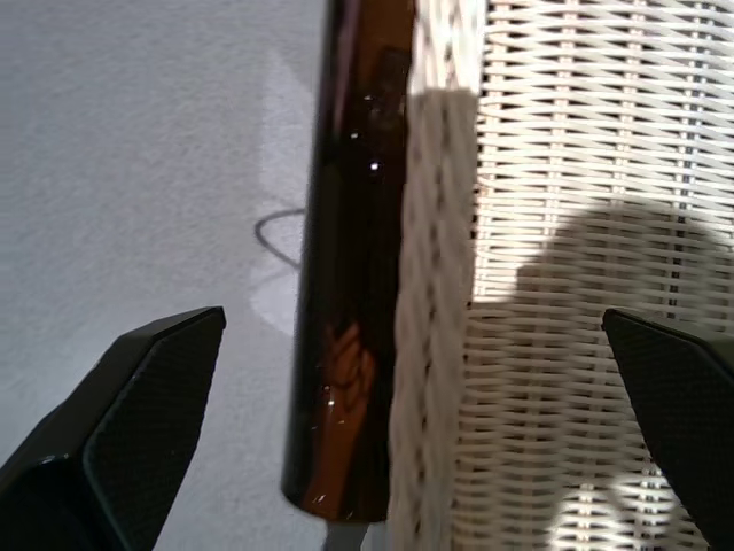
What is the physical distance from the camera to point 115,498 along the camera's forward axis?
0.222 feet

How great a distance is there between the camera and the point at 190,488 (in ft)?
1.733

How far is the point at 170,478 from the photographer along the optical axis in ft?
0.278

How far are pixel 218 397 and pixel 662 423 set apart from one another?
49.5 centimetres

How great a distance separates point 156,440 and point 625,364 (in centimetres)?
9.5

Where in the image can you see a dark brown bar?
(345, 263)

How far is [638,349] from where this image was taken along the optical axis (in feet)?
0.297

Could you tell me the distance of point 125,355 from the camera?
0.079 meters

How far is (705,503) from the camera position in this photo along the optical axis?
0.073 metres

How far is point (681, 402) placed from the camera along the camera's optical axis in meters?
0.078

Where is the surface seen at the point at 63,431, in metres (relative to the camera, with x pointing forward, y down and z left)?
(0.065, 0.022, 0.044)

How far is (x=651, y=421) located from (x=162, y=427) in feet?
0.307

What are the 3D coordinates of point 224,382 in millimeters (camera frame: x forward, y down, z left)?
(509, 117, 159)

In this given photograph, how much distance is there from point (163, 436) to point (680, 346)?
0.306ft

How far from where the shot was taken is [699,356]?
7.2 centimetres
